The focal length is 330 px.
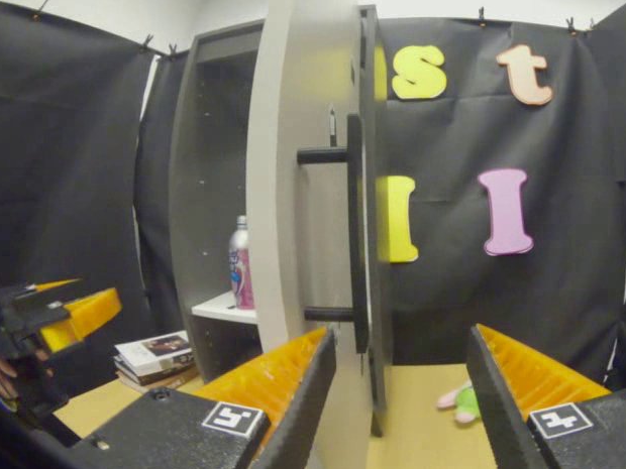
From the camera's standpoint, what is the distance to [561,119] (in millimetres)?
796

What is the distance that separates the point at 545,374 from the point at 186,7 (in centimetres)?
245.3

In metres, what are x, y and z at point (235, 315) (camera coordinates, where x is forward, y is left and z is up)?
(0.584, 0.151, -0.170)

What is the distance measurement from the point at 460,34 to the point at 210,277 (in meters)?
1.248

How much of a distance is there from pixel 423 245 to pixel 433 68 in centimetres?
73.1

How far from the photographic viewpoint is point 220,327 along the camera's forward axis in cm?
70.7

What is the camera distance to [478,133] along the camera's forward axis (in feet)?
3.052

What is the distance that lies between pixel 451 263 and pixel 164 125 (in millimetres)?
1304

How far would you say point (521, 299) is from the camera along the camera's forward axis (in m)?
0.930

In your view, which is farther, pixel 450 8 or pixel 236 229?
pixel 450 8

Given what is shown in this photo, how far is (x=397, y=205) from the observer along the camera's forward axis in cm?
105.0

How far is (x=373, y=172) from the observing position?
49.8cm

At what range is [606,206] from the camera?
77.1 cm

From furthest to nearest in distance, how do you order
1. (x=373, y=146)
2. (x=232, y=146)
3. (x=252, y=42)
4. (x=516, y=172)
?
1. (x=516, y=172)
2. (x=232, y=146)
3. (x=252, y=42)
4. (x=373, y=146)

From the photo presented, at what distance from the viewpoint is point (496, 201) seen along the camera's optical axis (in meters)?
0.920

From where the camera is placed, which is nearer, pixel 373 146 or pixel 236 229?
pixel 373 146

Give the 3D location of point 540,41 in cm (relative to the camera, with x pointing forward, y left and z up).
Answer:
(78.7, -80.9, 83.7)

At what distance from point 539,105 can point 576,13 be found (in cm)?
62.8

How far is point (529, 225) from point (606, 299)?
0.477 meters

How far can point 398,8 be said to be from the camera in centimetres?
100.4

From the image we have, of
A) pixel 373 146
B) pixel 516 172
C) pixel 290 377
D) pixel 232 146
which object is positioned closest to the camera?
pixel 290 377

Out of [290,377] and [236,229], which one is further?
[236,229]

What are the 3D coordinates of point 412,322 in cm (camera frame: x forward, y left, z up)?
(107.1, -33.5, -36.0)
